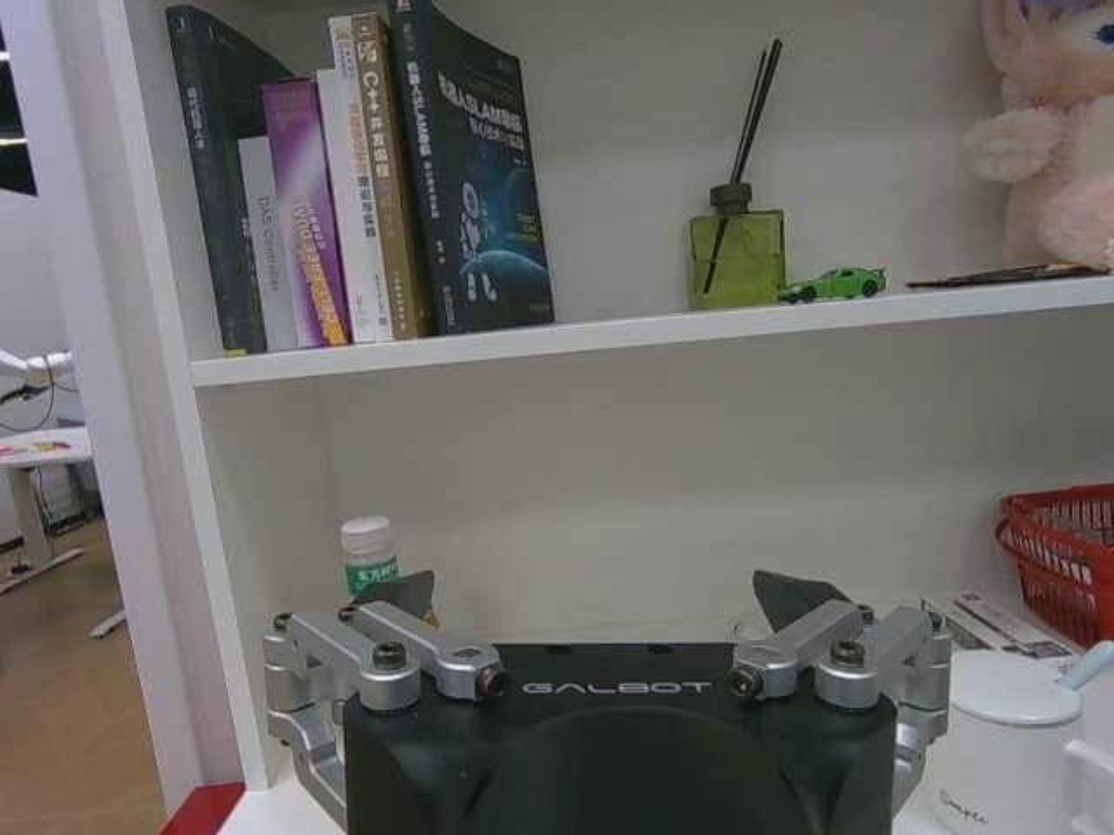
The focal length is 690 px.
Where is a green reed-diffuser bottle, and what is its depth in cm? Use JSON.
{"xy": [737, 244], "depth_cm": 66.2}
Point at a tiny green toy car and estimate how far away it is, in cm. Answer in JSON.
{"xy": [848, 282], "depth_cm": 45.5}
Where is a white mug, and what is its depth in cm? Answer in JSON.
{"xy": [1012, 764], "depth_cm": 40.5}
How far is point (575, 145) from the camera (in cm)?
67.9
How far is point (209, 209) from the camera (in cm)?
51.8
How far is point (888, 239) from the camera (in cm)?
69.5
